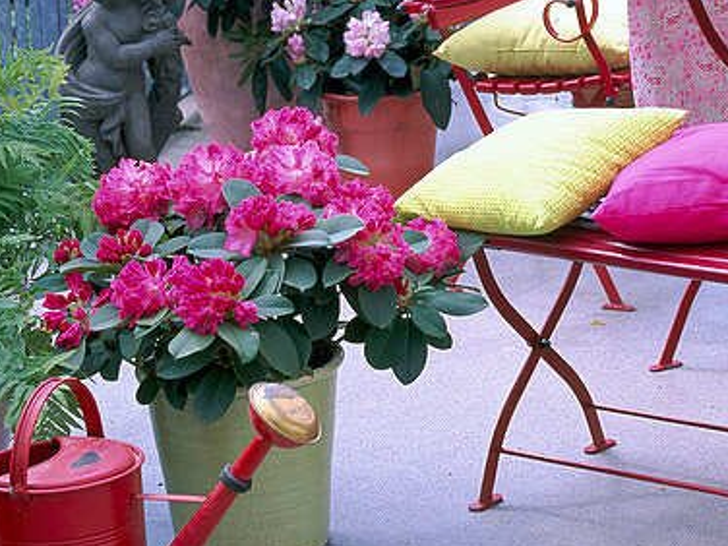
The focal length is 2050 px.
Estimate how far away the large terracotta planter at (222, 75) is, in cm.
510.9
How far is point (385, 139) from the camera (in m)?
4.82
